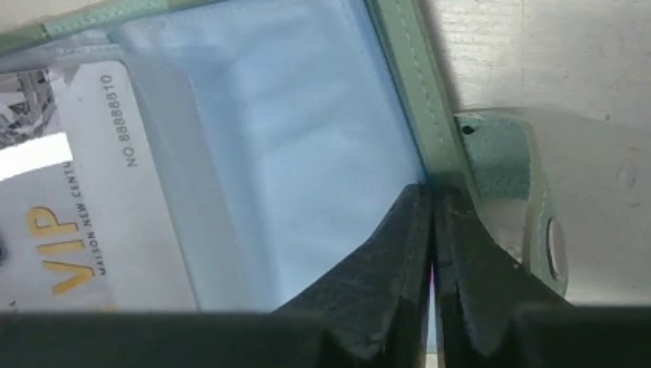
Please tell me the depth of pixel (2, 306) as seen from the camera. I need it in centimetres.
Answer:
21.3
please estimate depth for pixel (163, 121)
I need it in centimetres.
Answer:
16.6
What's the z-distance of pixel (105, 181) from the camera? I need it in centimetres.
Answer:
18.0
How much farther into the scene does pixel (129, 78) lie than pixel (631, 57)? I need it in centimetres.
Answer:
4.5
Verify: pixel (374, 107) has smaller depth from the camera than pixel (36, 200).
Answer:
yep
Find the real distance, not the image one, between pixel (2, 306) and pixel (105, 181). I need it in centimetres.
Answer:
6.0
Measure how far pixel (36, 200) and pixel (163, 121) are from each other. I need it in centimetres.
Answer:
4.7
